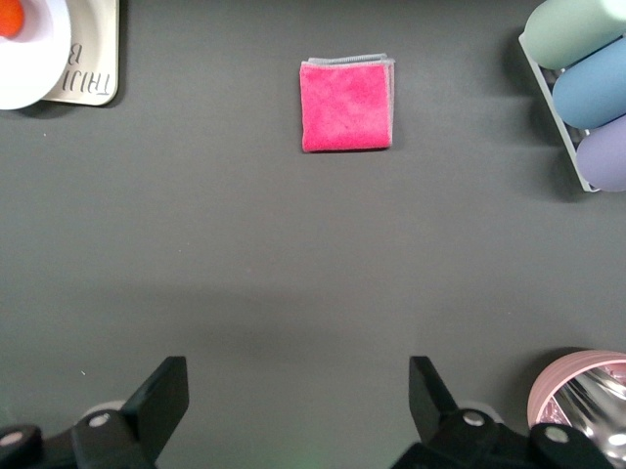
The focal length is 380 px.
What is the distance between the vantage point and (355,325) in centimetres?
56.3

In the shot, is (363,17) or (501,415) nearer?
(363,17)

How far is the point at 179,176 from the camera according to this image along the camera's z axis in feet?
1.84

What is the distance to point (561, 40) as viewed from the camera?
15.28 inches

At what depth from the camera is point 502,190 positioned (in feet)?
1.68

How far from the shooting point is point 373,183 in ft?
1.74

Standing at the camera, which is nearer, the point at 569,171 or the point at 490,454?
the point at 490,454

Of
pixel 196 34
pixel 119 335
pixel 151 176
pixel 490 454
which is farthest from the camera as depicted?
pixel 119 335

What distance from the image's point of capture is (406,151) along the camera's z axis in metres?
0.52

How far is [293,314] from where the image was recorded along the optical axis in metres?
0.57

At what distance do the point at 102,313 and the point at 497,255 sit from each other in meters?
0.61

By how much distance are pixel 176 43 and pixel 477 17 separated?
1.343 ft

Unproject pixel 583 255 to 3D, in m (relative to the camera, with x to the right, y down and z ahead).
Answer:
(0.364, 0.027, 0.511)

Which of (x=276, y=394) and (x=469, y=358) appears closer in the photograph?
(x=469, y=358)

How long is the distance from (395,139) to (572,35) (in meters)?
0.22

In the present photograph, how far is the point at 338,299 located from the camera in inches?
22.03

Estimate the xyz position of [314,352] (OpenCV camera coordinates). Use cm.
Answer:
(-0.2, 17.7, 57.6)

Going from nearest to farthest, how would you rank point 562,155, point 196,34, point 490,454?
point 490,454 < point 562,155 < point 196,34

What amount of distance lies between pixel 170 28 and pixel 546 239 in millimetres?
600

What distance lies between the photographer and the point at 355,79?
0.49 meters

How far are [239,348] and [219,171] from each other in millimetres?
273

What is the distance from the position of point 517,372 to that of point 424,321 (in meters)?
0.15

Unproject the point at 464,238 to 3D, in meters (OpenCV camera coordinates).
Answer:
(0.206, 0.004, 0.526)
